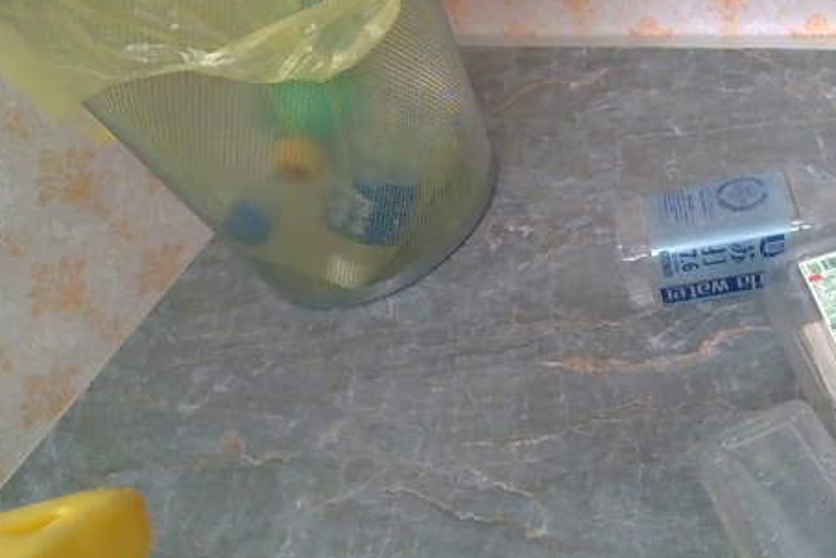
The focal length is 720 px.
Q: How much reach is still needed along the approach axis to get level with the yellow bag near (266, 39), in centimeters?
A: 28.8 centimeters
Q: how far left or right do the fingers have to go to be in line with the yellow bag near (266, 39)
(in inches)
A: left by 4.7 inches
